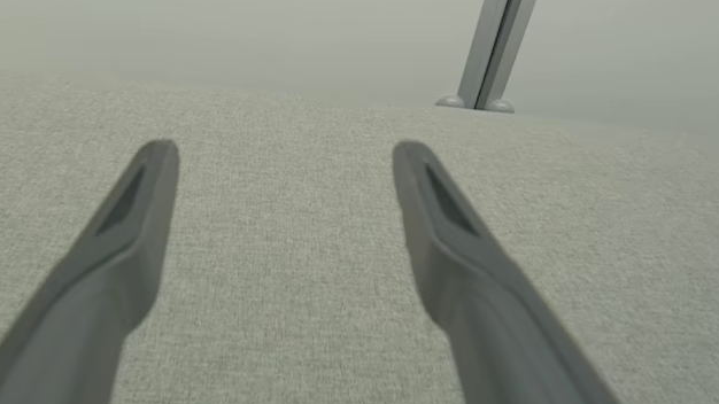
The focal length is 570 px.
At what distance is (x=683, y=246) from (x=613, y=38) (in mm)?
490

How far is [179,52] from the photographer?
70.3 cm

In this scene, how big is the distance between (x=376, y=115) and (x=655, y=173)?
20.0 cm

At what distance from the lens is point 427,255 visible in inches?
3.40

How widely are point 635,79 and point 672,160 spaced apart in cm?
39.5

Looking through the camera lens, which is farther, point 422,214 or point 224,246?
point 224,246

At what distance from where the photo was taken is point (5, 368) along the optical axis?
0.062 metres

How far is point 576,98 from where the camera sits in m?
0.794

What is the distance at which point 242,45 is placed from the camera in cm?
70.4

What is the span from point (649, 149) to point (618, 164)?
0.172ft

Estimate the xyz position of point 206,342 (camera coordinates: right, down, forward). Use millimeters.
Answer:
(-63, 57, 235)

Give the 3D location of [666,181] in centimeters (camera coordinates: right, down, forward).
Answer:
(20.8, -1.5, 40.5)

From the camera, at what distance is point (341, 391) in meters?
0.230

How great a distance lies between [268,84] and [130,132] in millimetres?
401

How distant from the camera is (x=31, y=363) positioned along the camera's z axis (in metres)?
0.063

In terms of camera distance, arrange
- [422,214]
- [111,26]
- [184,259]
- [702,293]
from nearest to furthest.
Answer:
[422,214] < [184,259] < [702,293] < [111,26]

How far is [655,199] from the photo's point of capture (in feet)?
1.251

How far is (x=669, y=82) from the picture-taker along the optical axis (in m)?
0.787

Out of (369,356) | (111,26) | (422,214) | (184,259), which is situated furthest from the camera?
(111,26)

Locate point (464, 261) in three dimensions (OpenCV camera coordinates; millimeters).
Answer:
(14, 8, 80)

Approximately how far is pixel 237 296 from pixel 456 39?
0.561 meters

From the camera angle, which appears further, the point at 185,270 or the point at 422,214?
the point at 185,270

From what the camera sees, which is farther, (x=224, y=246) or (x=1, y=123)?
(x=1, y=123)
